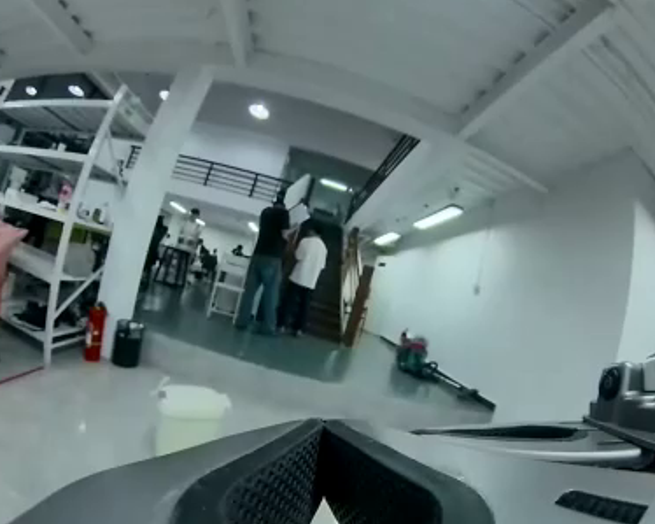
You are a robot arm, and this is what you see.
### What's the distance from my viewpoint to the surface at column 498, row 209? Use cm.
I'd say 319.8 cm.

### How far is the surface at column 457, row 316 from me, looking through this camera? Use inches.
Roughly 135.3 in from the viewpoint.

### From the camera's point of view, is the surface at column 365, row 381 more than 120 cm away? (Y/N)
Y

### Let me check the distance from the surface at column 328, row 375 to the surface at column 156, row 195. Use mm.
~2125 mm

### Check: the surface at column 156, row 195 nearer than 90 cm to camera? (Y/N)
N

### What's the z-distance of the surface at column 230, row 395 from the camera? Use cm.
181.3 cm.

